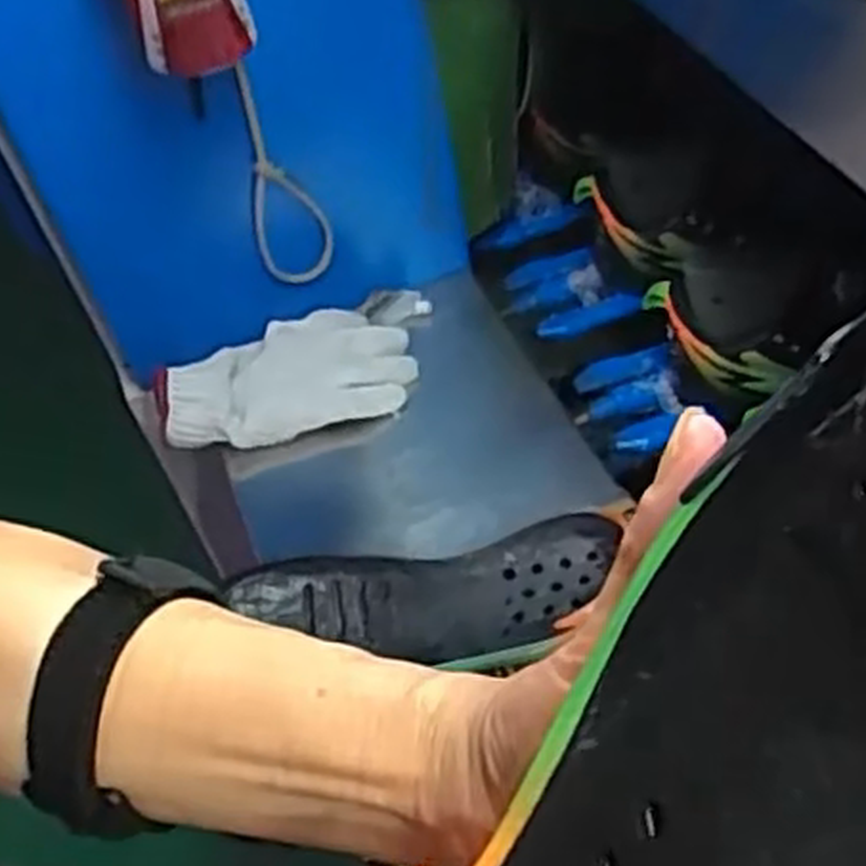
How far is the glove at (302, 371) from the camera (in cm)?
82.7
